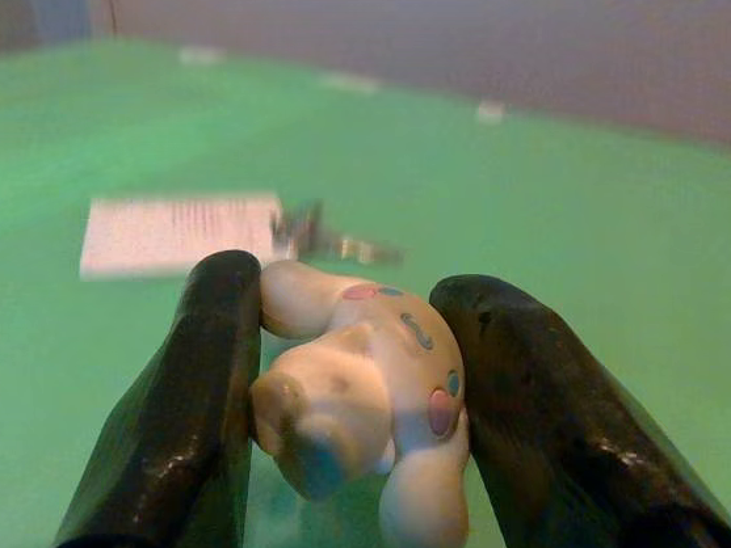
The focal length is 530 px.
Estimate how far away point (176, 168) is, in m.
0.262
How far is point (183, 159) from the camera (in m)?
0.272
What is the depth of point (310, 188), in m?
0.252
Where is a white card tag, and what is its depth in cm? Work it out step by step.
Position in the image: (151, 235)
Endpoints: (84, 239), (272, 233)
Size in pixels = √((272 - 84)² + (239 - 233)²) = 188 px
Real size ≈ 7.2 cm
Depth = focal length × real size / size in pixels = 530 × 7.2 / 188 = 20.3 cm
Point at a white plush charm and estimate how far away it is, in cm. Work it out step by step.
Position in the image: (358, 401)
Endpoints: (255, 411), (463, 411)
Size in pixels = 463 - 255 = 208 px
Real size ≈ 3.1 cm
Depth = focal length × real size / size in pixels = 530 × 3.1 / 208 = 7.9 cm
